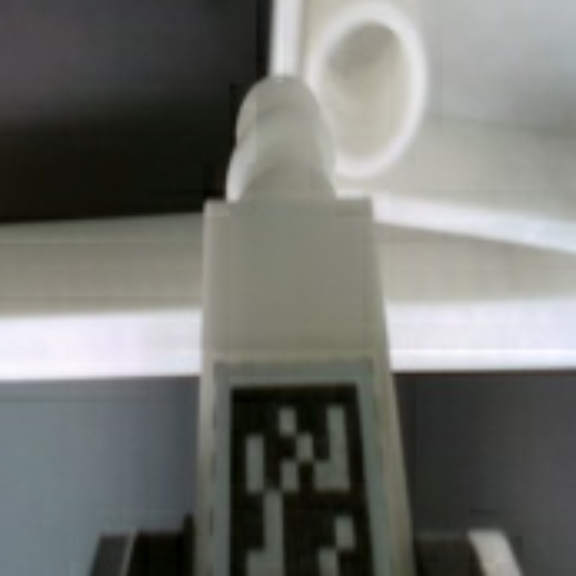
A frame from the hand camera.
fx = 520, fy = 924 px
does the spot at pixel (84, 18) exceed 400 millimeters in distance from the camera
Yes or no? no
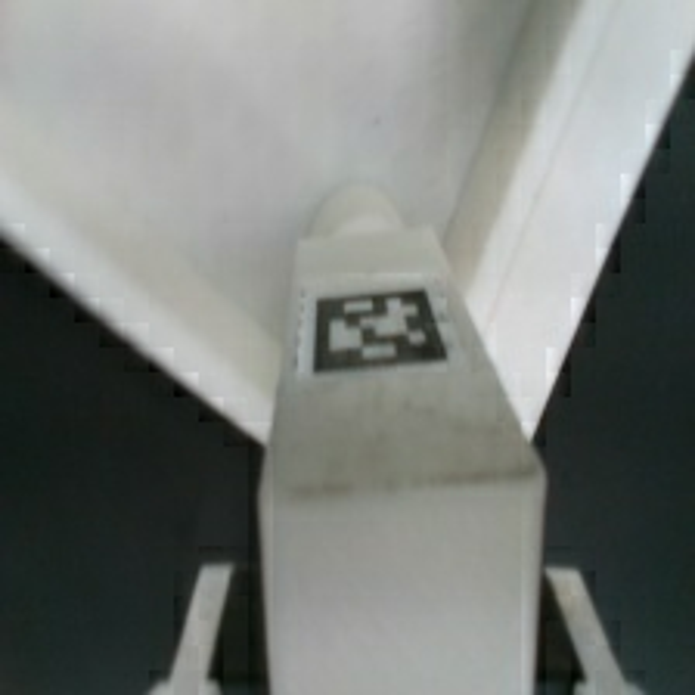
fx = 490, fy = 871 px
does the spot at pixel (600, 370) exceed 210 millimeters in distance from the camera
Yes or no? no
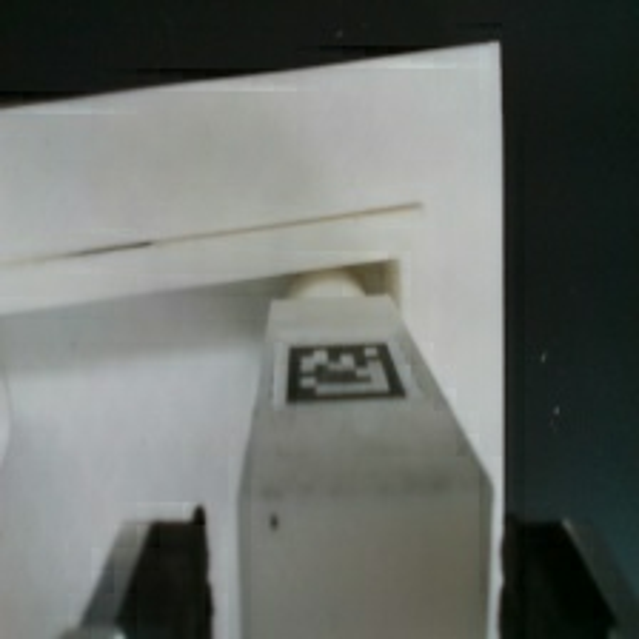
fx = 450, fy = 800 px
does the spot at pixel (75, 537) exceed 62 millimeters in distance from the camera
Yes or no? yes
